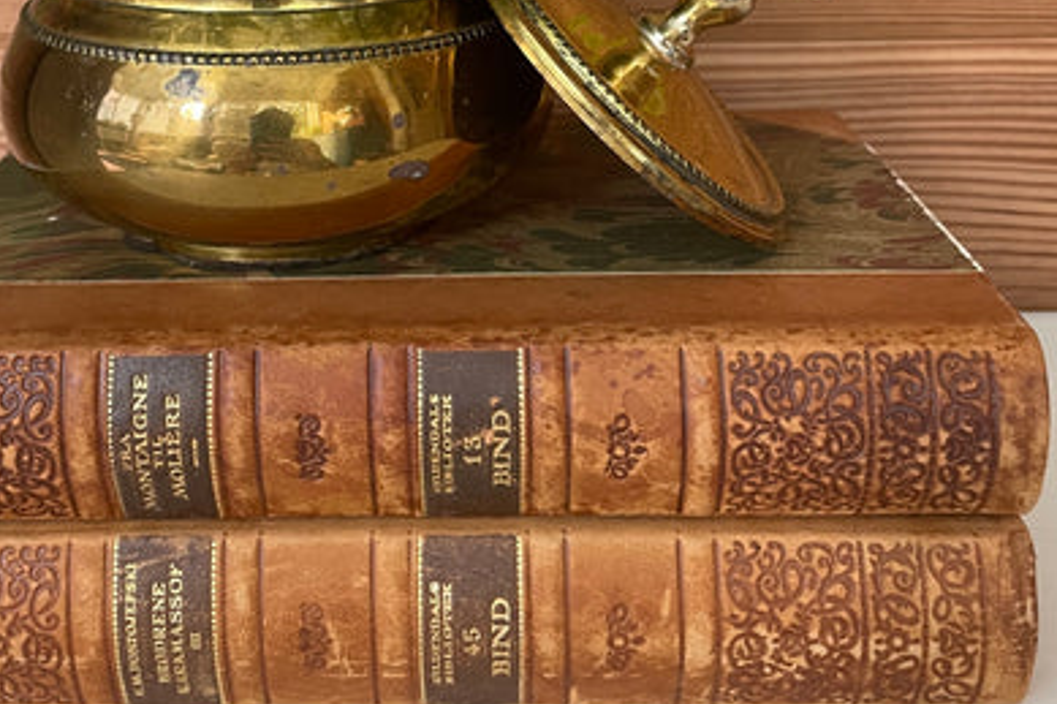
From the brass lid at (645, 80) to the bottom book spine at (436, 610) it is 101 mm.
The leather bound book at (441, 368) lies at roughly 419 mm from the camera.
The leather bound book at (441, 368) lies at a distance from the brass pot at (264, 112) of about 54 mm.
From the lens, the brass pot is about 425 mm away.
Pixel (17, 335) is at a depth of 426 mm.
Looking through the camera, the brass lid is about 443 mm away.
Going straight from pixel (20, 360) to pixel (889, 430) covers 150 mm.
